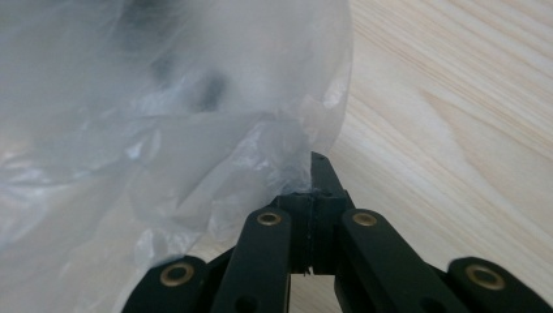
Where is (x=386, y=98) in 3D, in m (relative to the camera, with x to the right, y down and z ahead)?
(0.052, -0.027, 0.134)

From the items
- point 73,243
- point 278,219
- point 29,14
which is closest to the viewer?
point 278,219

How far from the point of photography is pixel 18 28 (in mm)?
120

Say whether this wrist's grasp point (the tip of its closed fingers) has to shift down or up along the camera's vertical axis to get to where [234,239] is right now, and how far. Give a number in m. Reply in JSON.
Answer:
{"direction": "down", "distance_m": 0.024}

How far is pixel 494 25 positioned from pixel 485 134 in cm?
5.8

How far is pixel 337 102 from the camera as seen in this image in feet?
0.406

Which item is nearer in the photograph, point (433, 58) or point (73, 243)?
point (73, 243)

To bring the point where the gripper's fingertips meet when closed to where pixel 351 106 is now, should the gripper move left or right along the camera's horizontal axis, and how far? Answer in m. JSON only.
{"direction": "right", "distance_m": 0.027}

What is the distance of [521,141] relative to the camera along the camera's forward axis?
0.132 metres

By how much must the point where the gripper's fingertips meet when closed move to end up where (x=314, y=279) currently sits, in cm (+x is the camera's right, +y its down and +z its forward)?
(0.8, 4.6, 0.8)

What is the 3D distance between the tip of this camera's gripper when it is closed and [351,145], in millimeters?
33

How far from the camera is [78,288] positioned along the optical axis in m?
0.097

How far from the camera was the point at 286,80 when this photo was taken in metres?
0.128

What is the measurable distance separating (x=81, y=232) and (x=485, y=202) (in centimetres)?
16.8

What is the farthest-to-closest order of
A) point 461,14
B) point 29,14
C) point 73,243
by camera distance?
1. point 461,14
2. point 29,14
3. point 73,243

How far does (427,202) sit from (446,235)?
1.6 centimetres

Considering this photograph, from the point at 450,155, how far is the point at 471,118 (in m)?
0.022

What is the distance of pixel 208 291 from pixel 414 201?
10.3 centimetres

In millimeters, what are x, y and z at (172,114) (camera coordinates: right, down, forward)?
(-44, -18, 121)

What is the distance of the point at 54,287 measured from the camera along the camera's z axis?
96 mm

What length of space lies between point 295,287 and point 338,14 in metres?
0.123

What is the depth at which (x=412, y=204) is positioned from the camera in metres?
0.127

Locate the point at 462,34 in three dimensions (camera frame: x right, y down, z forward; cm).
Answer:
(9.3, -6.1, 14.0)

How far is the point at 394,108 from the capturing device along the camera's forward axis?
133mm

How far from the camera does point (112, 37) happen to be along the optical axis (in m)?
0.128

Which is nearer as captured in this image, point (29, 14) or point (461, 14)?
point (29, 14)

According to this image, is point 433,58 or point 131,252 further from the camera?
point 433,58
